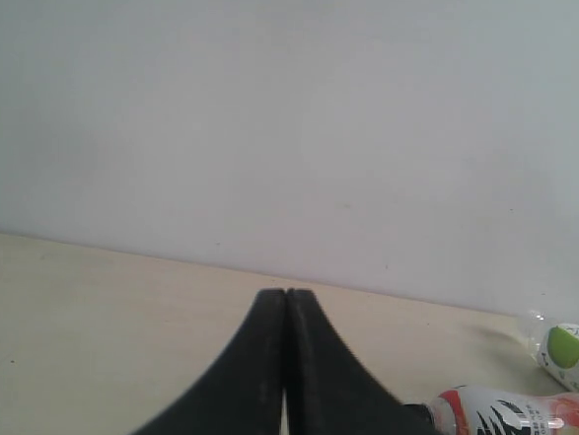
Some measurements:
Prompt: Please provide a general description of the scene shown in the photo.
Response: The photo shows a light wooden surface in front of a plain, pale wall. Two partly visible items, one red, pink and white with a dark end and the other green and white, are at the right side. Dark gripper parts extend into view from the bottom edge.

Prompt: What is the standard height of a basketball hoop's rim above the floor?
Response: 10 feet (about 3.05 m)

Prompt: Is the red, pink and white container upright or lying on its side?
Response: Lying on its side

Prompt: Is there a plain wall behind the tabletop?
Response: Yes, a plain wall stands behind the tabletop.

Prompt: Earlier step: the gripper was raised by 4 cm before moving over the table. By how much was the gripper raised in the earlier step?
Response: 4 cm

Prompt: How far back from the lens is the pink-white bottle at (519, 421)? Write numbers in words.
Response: sixteen inches

